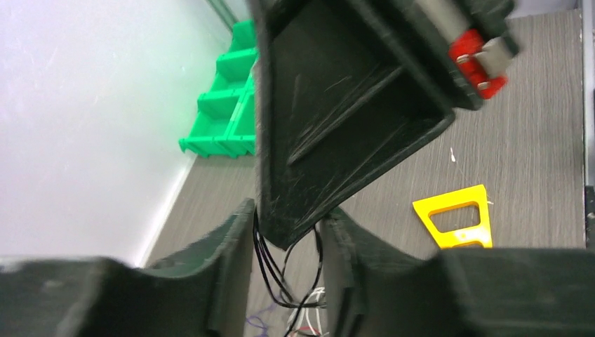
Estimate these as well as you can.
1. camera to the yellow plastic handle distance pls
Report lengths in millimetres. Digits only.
386
